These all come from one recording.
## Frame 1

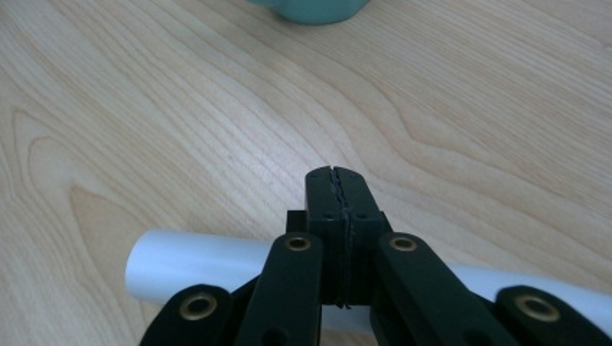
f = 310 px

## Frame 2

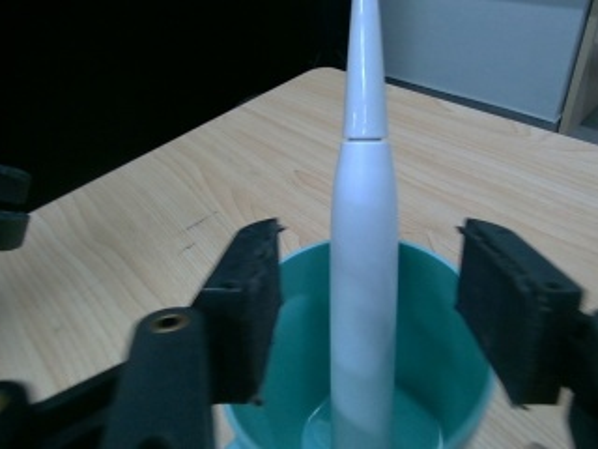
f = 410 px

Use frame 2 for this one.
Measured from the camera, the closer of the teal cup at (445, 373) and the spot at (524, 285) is the spot at (524, 285).
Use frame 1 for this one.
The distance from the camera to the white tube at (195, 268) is 88 millimetres.
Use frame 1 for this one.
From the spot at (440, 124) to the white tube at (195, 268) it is 114 millimetres.
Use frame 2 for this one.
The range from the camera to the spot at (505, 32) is 1191 millimetres.
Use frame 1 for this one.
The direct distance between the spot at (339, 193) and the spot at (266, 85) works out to 89 millimetres.
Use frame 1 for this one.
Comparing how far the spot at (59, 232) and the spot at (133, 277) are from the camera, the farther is the spot at (59, 232).
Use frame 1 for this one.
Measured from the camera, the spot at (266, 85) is 158 millimetres away.
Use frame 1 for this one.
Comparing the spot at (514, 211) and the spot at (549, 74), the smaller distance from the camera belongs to the spot at (514, 211).
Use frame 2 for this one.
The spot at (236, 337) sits 75 millimetres from the camera.
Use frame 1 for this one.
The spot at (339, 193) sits 91 millimetres from the camera.
